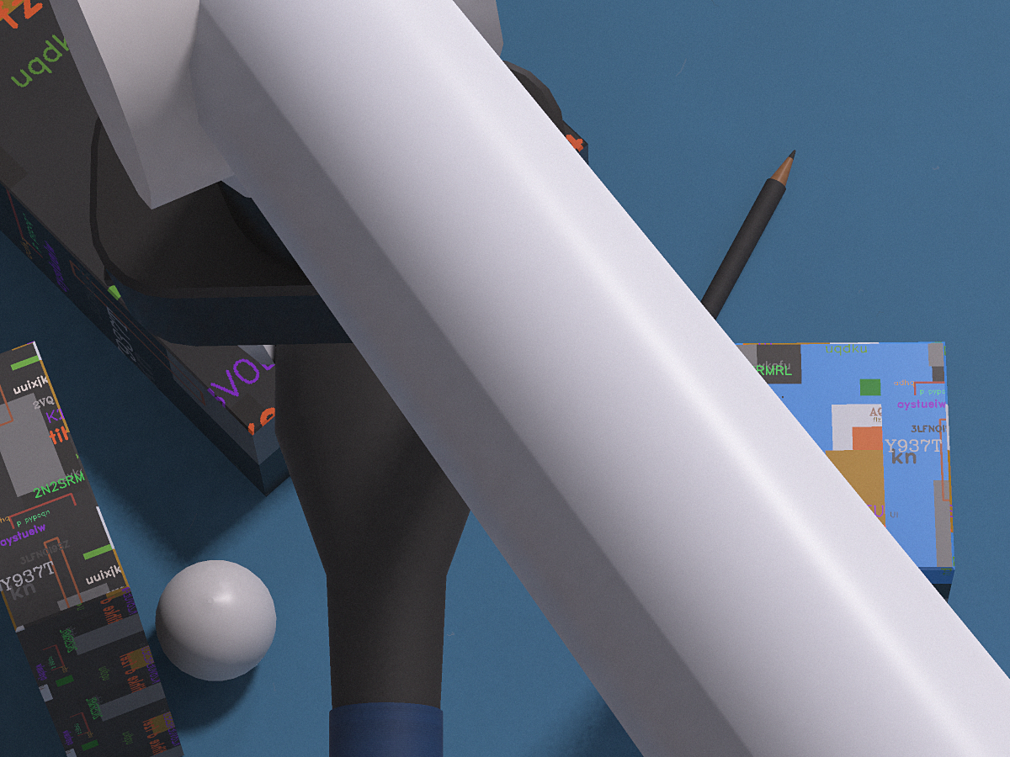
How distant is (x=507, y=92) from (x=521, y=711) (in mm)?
729

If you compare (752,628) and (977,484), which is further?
(977,484)

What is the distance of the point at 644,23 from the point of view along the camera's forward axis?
61.23 inches

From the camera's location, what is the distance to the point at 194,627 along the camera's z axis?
142.3cm

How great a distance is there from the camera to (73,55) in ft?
2.752

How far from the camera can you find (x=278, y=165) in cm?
74.9

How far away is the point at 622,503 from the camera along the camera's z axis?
2.149 ft

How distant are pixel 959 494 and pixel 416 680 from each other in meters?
0.458

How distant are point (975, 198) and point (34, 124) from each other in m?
0.350

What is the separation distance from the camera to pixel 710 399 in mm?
667

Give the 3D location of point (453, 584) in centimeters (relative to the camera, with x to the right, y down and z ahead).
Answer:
(-1.9, 7.5, 147.0)

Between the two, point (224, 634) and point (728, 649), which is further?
point (224, 634)

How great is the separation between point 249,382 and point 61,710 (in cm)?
14.5

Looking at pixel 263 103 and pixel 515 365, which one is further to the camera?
pixel 263 103

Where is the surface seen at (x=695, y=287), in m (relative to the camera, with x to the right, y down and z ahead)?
(0.071, -0.034, 1.513)

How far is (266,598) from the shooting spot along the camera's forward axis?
1.437 metres

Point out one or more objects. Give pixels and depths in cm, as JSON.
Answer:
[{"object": "pen", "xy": [746, 239], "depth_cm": 151.1}]

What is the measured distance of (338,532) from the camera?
3.511 feet
